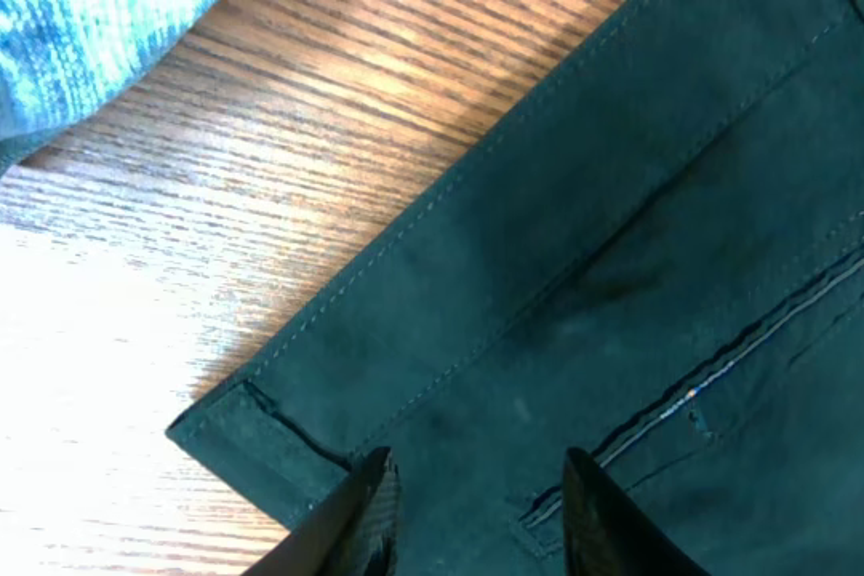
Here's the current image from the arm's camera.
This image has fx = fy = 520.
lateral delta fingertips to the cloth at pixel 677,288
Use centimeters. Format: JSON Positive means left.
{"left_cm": -5.3}

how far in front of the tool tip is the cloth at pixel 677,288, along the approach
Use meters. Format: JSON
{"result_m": 0.057}

